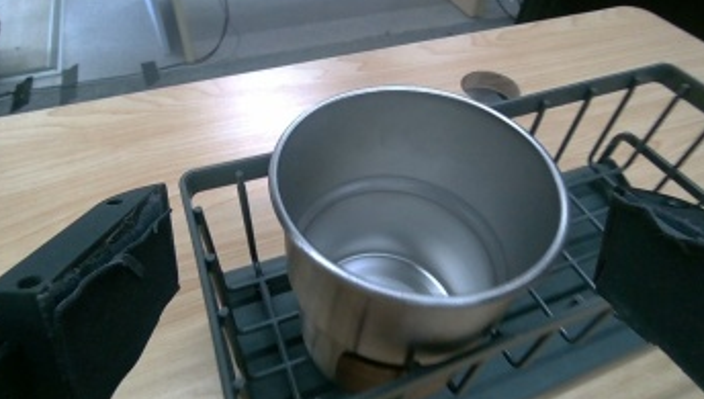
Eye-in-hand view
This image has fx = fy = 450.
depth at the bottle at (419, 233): not in this picture
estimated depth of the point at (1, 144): 305 mm
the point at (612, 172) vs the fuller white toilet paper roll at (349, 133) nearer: no fuller white toilet paper roll in view
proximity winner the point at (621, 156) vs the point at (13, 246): the point at (13, 246)
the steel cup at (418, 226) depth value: 175 mm
